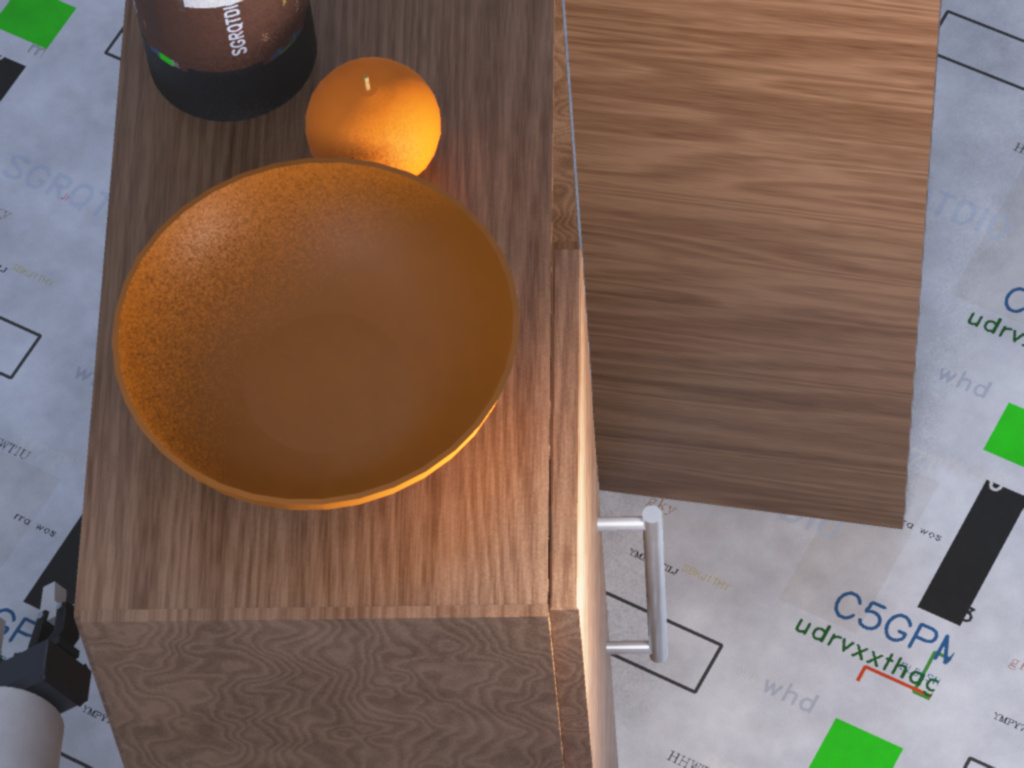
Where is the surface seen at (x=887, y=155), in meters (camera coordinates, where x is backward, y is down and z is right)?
(-2.122, -0.129, 0.211)

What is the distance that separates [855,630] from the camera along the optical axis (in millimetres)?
2455

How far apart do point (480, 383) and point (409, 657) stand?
0.447 feet

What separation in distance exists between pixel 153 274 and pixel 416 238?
0.131 m

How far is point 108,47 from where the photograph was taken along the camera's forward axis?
2730 millimetres

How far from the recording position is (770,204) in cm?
218.5

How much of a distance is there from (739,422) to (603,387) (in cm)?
9.0

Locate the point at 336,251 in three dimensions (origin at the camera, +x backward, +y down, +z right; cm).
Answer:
(-187.2, -6.6, -8.7)

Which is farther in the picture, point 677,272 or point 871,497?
point 871,497

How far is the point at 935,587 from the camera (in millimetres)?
2468

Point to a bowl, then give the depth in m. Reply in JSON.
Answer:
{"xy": [316, 333], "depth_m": 1.862}

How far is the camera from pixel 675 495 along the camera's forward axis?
2503mm

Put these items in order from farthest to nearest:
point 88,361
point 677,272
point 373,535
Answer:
point 88,361
point 677,272
point 373,535

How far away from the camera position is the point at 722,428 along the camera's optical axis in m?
2.416

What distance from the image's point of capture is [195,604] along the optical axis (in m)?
1.792

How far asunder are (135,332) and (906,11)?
1.524 feet

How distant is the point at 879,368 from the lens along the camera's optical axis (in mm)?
2319

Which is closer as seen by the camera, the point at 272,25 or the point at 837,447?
the point at 272,25
